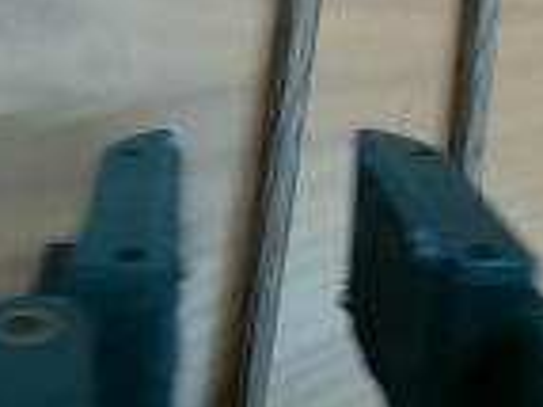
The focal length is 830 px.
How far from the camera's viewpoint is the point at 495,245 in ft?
0.258

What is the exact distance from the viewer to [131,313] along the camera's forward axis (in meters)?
0.077

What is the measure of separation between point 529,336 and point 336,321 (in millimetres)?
67

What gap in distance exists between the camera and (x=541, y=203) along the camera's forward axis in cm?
16.6

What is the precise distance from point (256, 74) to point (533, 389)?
0.075 meters

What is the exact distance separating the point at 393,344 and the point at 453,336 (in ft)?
0.036

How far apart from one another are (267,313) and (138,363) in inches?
2.21

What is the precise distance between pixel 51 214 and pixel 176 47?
0.032 metres

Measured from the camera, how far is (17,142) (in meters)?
0.113

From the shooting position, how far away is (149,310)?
0.076 m

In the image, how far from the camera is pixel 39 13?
0.115 metres

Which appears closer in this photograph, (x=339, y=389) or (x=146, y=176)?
(x=146, y=176)

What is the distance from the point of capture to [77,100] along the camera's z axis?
11.8 centimetres

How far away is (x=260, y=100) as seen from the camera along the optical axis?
0.439 ft

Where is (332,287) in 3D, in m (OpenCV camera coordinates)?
(0.010, 0.014, 0.140)

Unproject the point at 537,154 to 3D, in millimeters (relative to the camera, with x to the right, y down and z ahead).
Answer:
(52, -10, 165)

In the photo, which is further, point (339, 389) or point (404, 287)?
point (339, 389)

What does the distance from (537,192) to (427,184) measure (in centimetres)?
8.3

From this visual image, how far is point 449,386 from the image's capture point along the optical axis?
79 millimetres

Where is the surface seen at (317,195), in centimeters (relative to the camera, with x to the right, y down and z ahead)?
(0.7, -0.1, 13.9)
